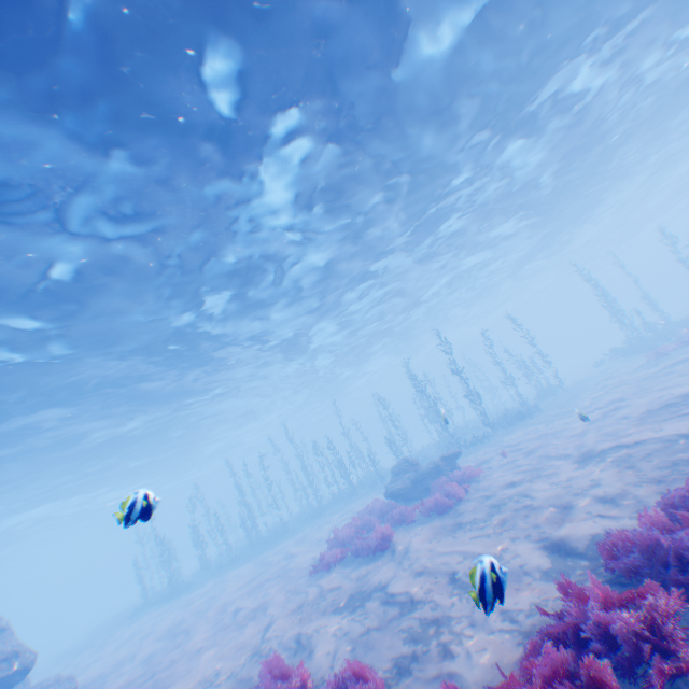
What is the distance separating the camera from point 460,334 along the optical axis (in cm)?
6134

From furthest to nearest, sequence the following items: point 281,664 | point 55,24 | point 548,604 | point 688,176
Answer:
point 688,176 > point 55,24 > point 281,664 > point 548,604

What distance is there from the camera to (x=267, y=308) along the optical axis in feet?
67.3

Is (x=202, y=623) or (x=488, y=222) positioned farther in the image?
(x=488, y=222)

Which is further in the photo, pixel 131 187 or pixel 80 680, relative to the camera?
pixel 80 680

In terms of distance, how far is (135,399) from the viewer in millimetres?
23250

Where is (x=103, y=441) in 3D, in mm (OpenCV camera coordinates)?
(-19196, 7773, 27484)

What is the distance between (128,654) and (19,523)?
114ft

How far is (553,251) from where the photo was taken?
39906mm

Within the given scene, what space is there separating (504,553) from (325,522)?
18179 mm

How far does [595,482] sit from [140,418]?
93.9 ft

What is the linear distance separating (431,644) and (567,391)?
81.6 ft

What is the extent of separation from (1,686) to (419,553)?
546 inches

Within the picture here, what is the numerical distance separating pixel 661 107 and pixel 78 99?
98.0 feet

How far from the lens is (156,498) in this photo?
168 inches

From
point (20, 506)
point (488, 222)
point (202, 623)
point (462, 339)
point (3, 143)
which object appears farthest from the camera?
point (462, 339)

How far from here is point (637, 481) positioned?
7113 millimetres

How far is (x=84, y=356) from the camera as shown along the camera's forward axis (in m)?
16.4

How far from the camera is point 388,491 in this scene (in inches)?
641

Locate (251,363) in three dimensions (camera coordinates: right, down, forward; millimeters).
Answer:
(-7341, 1485, 27156)

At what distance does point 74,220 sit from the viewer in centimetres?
1027

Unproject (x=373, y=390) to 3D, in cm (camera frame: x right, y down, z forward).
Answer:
(609, 976, 7350)

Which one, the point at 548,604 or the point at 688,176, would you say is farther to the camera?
the point at 688,176
